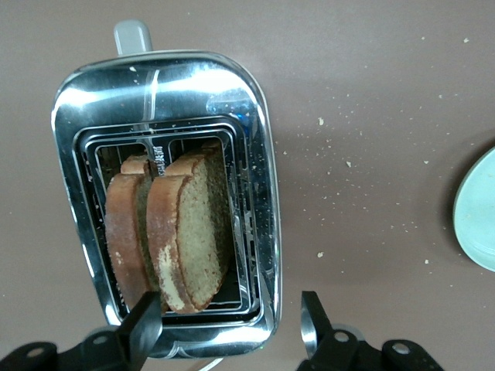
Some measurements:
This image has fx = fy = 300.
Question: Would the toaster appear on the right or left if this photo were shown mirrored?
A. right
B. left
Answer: A. right

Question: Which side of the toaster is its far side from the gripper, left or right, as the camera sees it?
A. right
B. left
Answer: B. left

